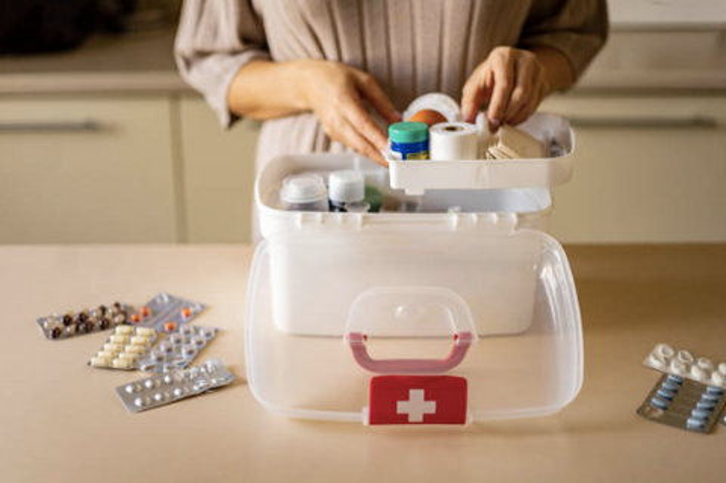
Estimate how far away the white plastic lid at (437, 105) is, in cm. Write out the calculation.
Endpoints: (403, 113), (460, 114)
Actual size ≈ 6.1 cm
Size in pixels = √((460 - 403)² + (114 - 113)²) = 57 px
Focal length ≈ 850 px
Distance = focal length · actual size / size in pixels = 850 · 6.1 / 57 = 91.0 cm
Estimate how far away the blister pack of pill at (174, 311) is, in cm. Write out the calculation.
Endpoints: (136, 325), (205, 306)
Actual size ≈ 7.5 cm
Size in pixels = √((205 - 136)² + (325 - 306)²) = 72 px
Distance = focal length · actual size / size in pixels = 850 · 7.5 / 72 = 88.5 cm
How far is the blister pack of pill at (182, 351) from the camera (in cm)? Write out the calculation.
Endpoints: (136, 368), (219, 330)
Actual size ≈ 8.8 cm
Size in pixels = √((219 - 136)² + (368 - 330)²) = 91 px
Distance = focal length · actual size / size in pixels = 850 · 8.8 / 91 = 82.2 cm
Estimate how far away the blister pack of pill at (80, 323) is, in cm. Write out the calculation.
Endpoints: (41, 330), (134, 310)
Actual size ≈ 9.7 cm
Size in pixels = √((134 - 41)² + (330 - 310)²) = 95 px
Distance = focal length · actual size / size in pixels = 850 · 9.7 / 95 = 86.8 cm
